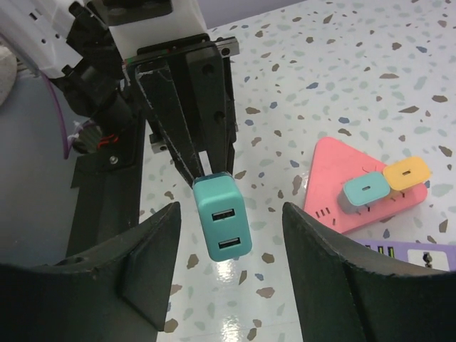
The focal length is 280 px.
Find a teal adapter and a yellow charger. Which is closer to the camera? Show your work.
Teal adapter: pixel (221, 204), depth ≈ 14.9 cm
Yellow charger: pixel (406, 174), depth ≈ 27.6 cm
Depths: 14.9 < 27.6
Answer: teal adapter
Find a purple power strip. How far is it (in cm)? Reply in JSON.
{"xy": [439, 256], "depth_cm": 27.0}
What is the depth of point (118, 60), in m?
0.277
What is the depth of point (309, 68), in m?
0.486
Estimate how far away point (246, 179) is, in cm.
40.4
